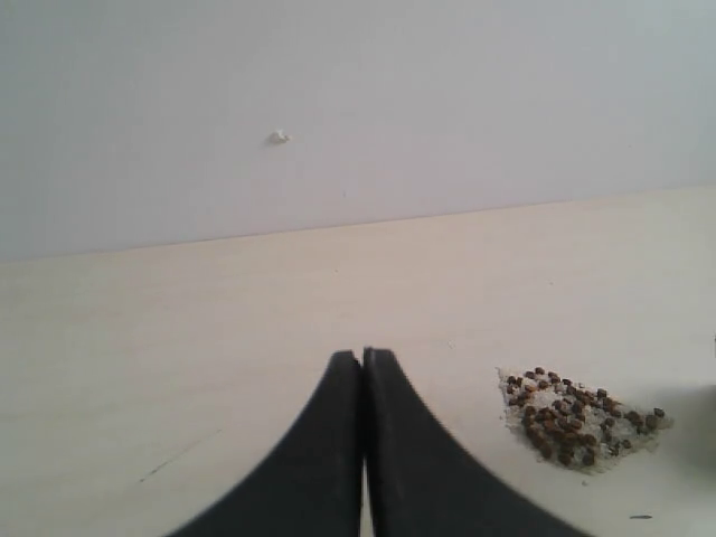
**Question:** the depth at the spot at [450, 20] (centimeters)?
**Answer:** 65.0

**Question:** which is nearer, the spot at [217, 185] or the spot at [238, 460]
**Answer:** spot at [238, 460]

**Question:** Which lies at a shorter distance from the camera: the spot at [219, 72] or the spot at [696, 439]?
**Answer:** spot at [696, 439]

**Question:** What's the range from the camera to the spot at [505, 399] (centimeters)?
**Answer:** 43.0

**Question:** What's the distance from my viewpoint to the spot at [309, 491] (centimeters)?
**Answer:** 6.8

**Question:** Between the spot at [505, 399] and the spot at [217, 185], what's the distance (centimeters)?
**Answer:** 40.5

